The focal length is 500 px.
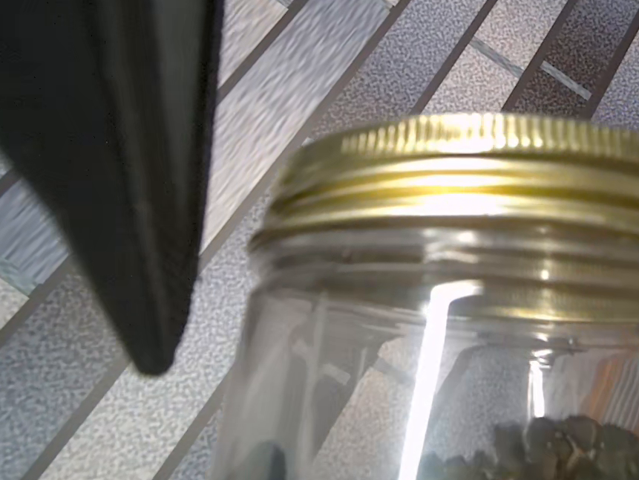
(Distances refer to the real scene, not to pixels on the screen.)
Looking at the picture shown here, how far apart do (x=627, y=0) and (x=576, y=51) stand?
0.361 ft

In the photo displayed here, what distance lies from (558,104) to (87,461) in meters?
0.549

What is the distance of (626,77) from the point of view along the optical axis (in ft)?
1.724

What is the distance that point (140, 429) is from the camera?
0.518m

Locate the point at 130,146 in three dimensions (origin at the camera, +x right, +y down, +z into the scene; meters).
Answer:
(-0.019, -0.010, 0.062)

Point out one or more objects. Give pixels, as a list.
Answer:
- gold screw lid (514, 176)

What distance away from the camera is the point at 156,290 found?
0.075 m

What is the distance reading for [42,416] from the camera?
1.738ft

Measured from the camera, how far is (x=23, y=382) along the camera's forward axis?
0.537m

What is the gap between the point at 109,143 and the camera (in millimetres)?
61

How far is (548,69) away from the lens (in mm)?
538

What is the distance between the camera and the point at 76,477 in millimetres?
514

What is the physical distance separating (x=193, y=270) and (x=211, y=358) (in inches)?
17.93

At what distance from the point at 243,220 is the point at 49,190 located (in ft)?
1.594

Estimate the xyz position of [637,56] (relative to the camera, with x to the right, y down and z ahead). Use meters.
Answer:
(0.390, -0.213, 0.528)
